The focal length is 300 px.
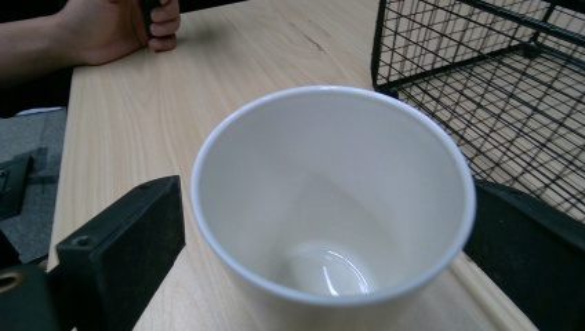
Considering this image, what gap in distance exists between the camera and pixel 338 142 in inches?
4.56

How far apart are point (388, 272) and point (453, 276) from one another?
55mm

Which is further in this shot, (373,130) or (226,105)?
(226,105)

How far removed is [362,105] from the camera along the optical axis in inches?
4.06

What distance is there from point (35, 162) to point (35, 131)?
211mm

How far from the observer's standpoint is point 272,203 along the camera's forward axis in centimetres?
12.7

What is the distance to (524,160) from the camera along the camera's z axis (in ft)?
0.65

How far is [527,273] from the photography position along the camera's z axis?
6.9 centimetres

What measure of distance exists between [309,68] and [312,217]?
0.21 m

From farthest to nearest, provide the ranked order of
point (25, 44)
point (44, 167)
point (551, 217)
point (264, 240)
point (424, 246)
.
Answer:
point (44, 167) > point (25, 44) > point (264, 240) > point (424, 246) > point (551, 217)

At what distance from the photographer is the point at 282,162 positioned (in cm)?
11.8

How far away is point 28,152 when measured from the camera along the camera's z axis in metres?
1.20

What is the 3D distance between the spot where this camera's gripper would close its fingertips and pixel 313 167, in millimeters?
13

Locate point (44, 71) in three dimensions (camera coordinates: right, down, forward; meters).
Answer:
(-0.260, -0.099, 0.313)

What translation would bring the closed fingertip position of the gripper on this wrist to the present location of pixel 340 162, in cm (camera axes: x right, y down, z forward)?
(1.1, -0.8, 0.9)

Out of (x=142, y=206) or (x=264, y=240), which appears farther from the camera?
(x=264, y=240)

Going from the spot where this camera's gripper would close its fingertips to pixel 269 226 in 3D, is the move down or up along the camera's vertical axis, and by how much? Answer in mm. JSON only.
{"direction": "down", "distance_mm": 21}

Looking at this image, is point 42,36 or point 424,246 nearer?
point 424,246

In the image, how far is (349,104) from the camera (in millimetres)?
104

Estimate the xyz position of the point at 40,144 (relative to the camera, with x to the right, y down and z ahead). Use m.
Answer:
(-1.039, -0.088, 1.230)

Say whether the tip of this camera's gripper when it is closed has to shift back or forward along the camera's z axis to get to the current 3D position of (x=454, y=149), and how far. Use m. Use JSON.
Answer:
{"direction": "back", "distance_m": 0.032}

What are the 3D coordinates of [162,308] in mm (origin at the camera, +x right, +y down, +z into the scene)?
(-67, 74, 154)

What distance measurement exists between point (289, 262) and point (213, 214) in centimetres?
8.0

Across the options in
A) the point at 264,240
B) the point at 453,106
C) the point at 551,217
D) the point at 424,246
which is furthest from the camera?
the point at 453,106

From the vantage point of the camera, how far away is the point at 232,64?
0.32 m

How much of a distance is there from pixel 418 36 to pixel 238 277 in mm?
370
